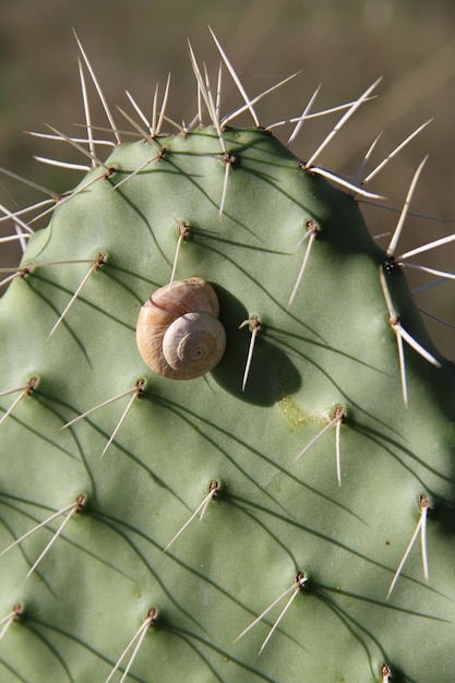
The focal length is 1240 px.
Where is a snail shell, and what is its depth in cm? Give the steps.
Position in the image: (181, 330)
Edges: (176, 379), (189, 278)
Span in the image = √((189 - 176)² + (379 - 278)²) = 102 px
Physical span ≈ 1.8 cm
Distance = focal length · physical span / span in the image = 1240 · 1.8 / 102 = 21.9 cm
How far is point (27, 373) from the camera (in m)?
0.237
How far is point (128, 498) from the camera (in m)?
0.233
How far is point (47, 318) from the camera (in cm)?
23.7
